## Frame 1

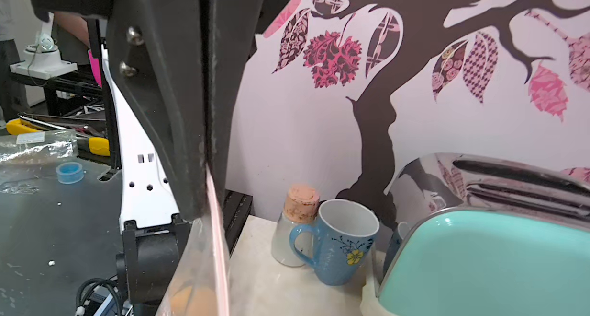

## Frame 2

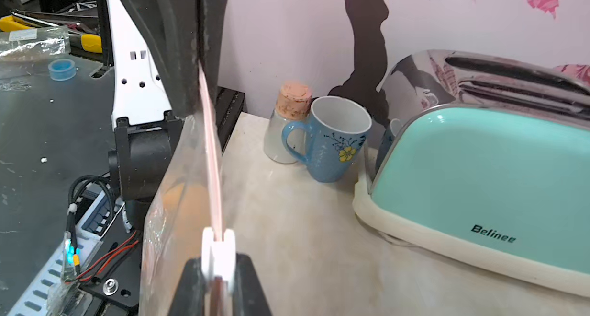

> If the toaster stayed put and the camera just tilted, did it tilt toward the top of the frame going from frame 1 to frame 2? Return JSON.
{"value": "no"}
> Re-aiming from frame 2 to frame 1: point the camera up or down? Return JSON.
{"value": "up"}
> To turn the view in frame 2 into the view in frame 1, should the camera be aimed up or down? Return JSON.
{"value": "up"}
